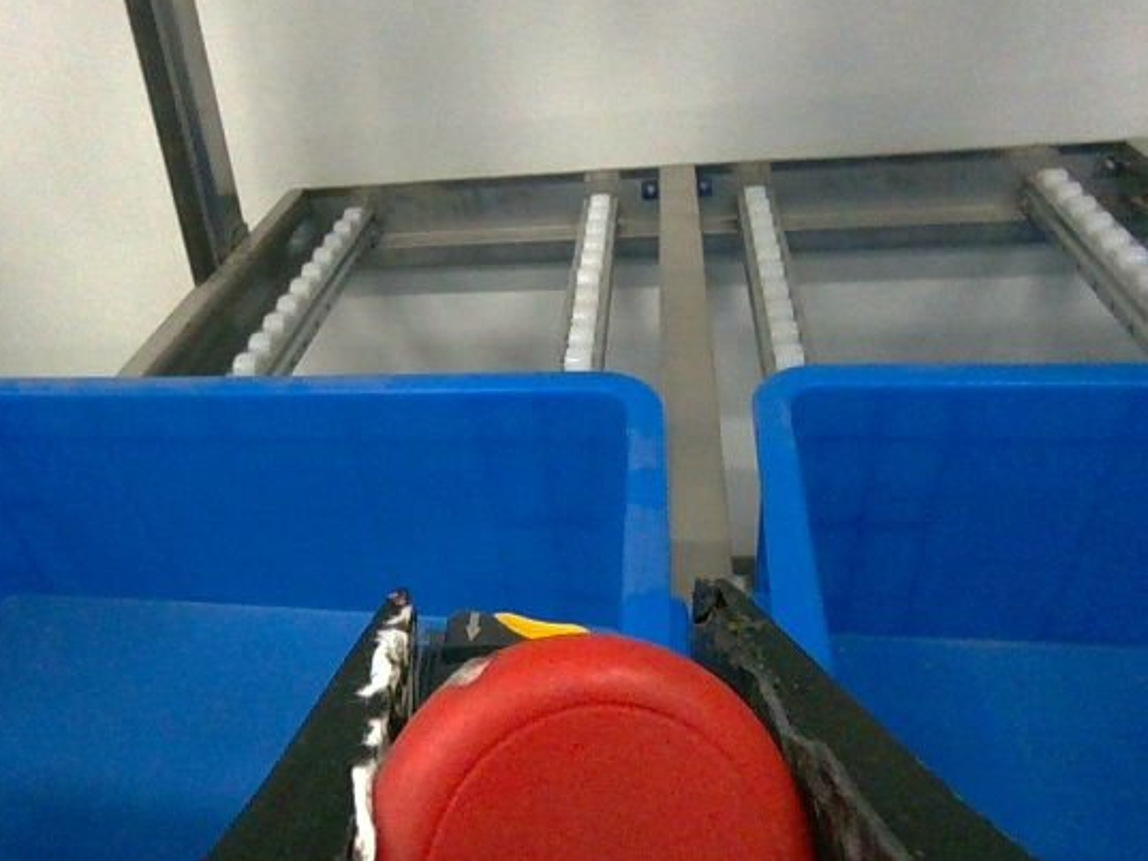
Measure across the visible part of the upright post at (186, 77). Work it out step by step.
Actual size ≈ 6.4 cm
Endpoints: (146, 87), (211, 72)
Apparent size = sqrt((211 - 146)^2 + (87 - 72)^2) = 67 px
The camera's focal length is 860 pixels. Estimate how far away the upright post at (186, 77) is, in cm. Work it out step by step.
Depth = focal length * actual size / apparent size = 860 * 6.4 / 67 = 82.1 cm
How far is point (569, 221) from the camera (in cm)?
96.3
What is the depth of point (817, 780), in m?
0.067
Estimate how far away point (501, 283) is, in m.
1.018
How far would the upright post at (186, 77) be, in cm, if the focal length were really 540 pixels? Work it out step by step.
Depth = focal length * actual size / apparent size = 540 * 6.4 / 67 = 51.6 cm
